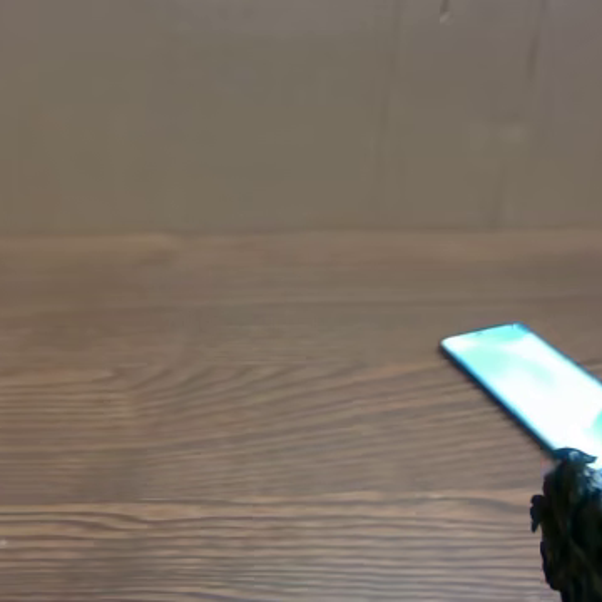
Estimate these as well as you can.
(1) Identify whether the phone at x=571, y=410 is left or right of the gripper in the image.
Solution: Right
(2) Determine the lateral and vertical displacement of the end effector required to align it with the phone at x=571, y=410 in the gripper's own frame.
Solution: 8.2 inches to the right, 5.6 inches down
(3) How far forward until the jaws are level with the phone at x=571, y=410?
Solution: 8.3 inches
